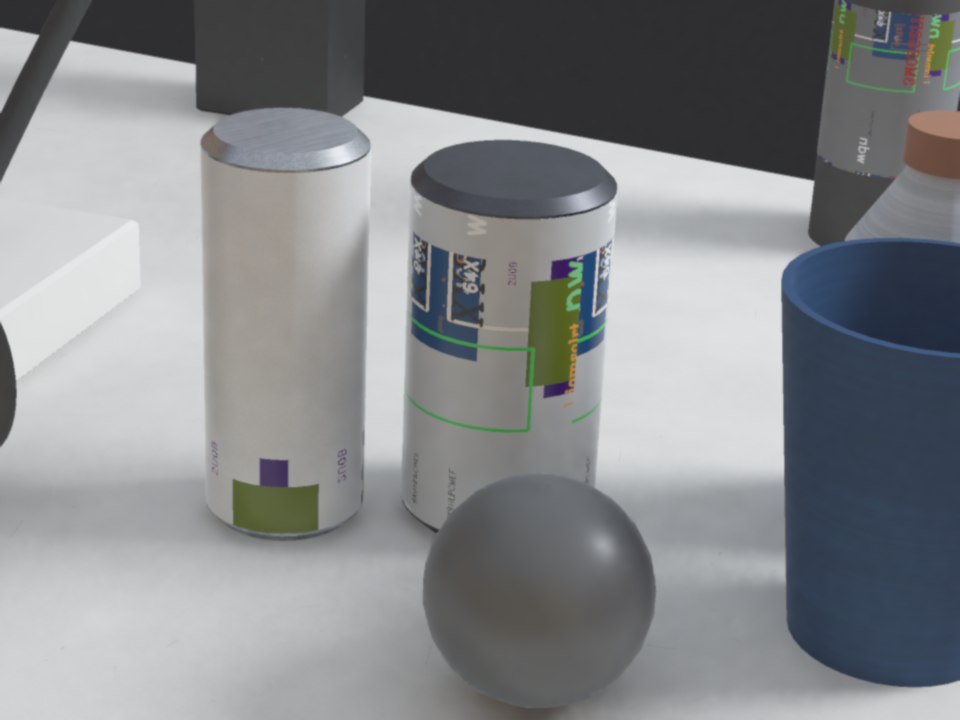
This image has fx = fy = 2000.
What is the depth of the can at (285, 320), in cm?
64.8
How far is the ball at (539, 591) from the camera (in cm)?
55.3
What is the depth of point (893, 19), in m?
0.869
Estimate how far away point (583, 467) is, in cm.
65.9
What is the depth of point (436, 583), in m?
0.556
